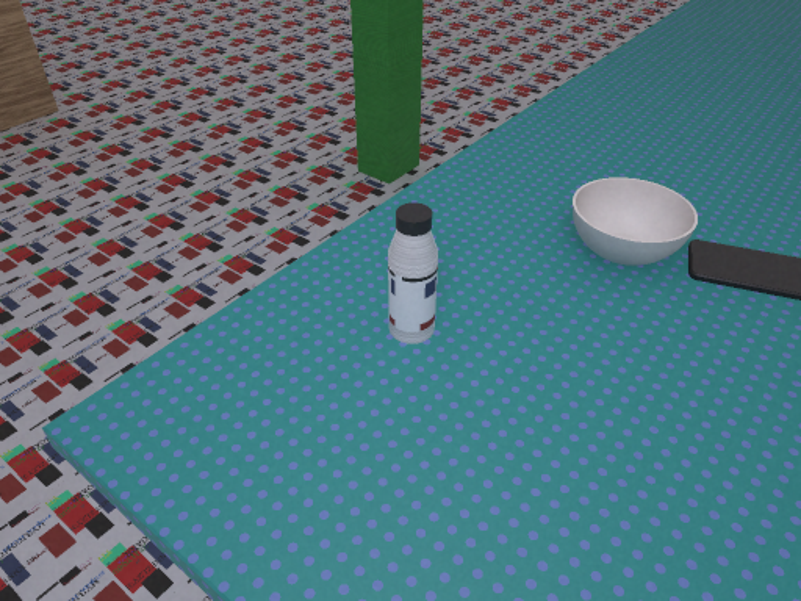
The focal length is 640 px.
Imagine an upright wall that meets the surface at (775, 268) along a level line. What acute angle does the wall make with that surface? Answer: ~90°
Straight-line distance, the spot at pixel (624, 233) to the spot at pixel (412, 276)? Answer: ~307 millimeters
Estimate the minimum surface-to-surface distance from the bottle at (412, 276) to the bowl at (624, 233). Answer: ~182 millimeters
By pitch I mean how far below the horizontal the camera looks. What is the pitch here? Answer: ~40°
